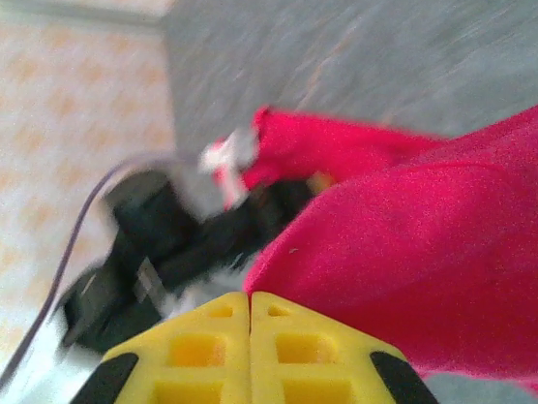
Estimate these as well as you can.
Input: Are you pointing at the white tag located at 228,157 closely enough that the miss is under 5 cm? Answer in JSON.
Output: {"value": false}
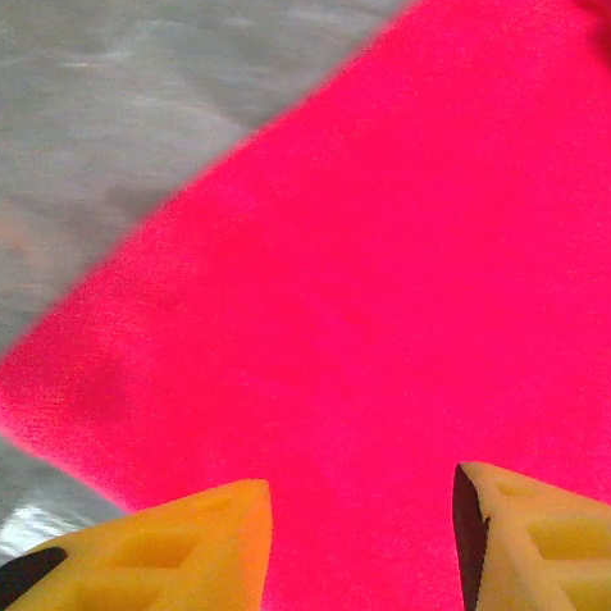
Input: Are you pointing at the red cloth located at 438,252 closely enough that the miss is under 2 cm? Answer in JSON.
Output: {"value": false}
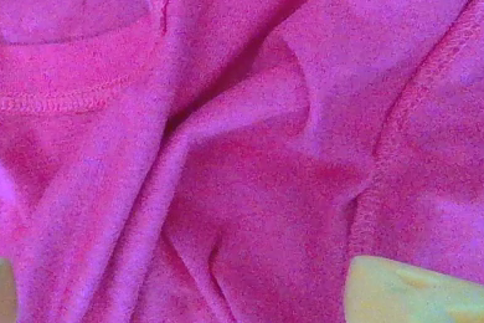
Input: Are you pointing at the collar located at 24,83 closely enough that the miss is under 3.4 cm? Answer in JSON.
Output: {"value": false}
